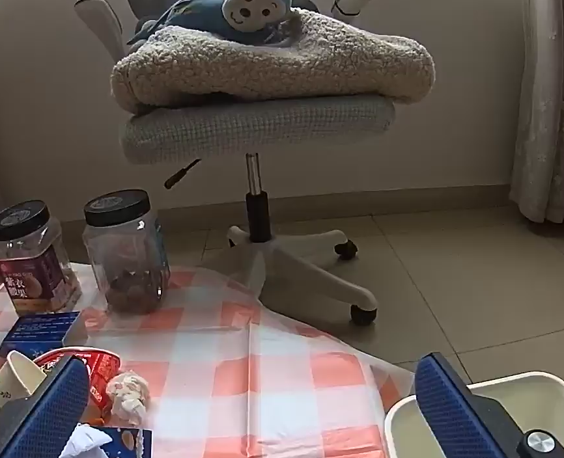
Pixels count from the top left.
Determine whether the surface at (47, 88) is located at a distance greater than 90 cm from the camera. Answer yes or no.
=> yes
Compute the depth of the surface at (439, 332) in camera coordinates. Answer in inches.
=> 33.4 in
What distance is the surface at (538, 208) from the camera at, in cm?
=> 121.4 cm
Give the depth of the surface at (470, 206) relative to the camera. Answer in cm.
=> 146.5 cm
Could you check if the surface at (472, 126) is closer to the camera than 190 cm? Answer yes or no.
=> yes
